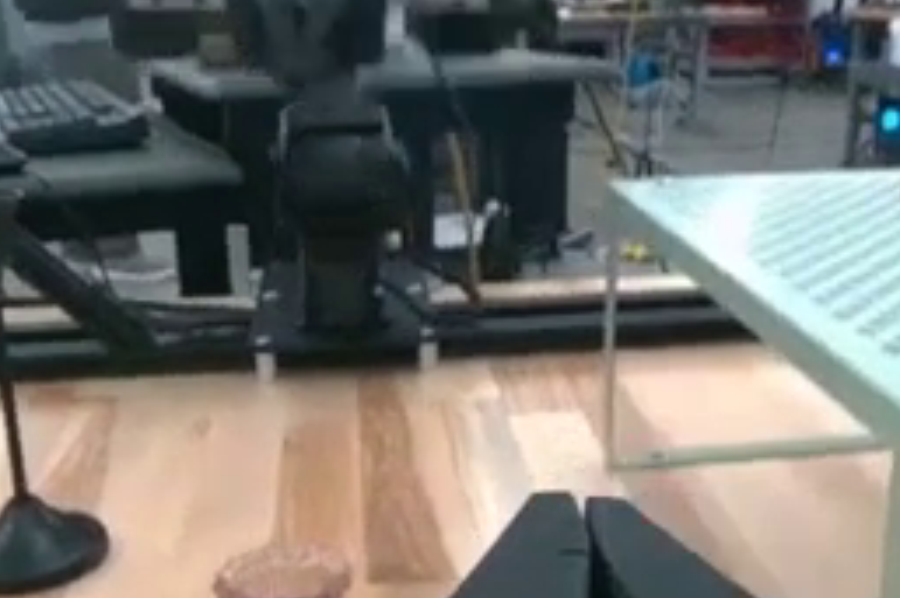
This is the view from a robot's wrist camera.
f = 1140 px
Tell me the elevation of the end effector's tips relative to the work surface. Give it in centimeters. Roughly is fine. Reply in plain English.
The fingertips are 21 cm off the work surface.
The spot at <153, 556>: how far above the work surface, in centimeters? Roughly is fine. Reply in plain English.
Measured up from the work surface, the spot at <153, 556> is at 0 cm.
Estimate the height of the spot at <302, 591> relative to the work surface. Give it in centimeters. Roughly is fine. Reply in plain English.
Measured up from the work surface, the spot at <302, 591> is at 9 cm.
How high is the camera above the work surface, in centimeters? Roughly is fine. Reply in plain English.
The lens's height over the work surface is 27 cm.
